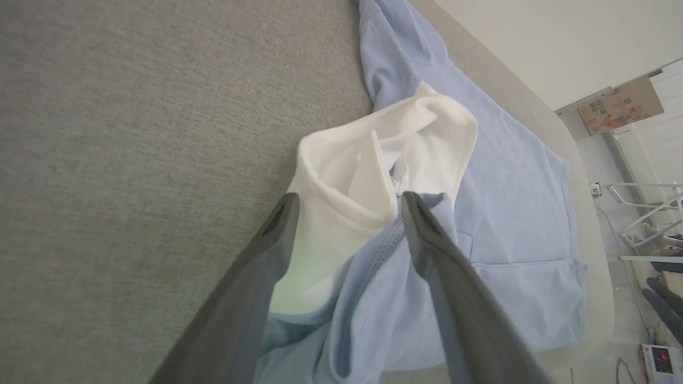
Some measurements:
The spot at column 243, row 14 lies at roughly 6.6 inches from the camera.
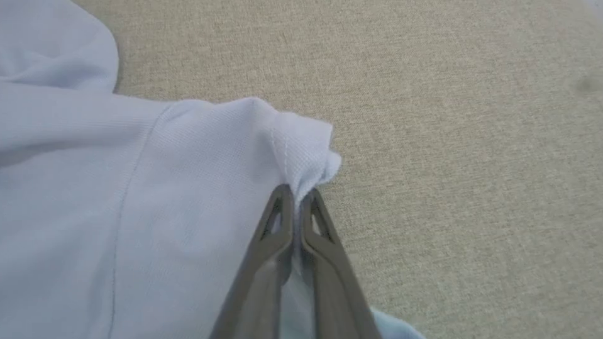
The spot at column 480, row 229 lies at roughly 5.7 inches from the camera.
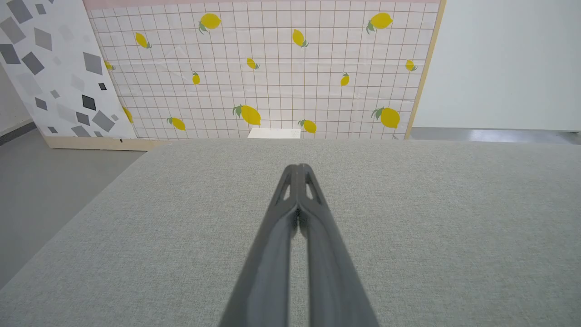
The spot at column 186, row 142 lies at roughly 18.3 inches from the camera.
